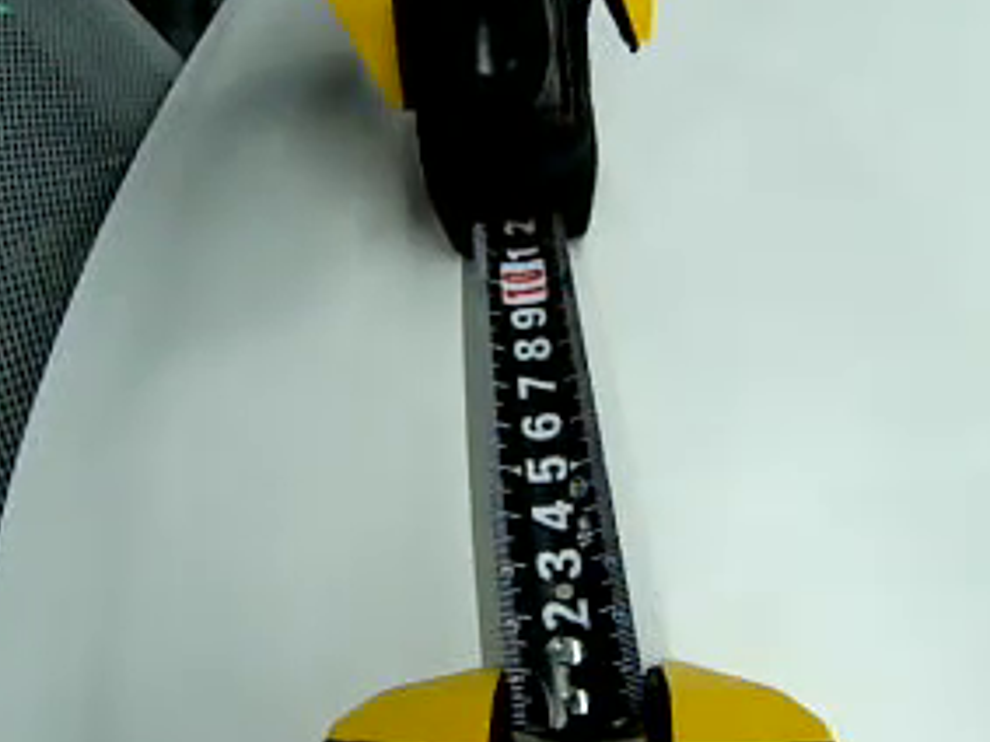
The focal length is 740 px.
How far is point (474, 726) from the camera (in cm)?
8.3
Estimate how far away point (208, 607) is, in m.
0.131
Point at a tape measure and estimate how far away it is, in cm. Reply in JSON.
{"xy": [568, 656], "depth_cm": 11.7}
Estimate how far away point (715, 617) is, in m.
0.130
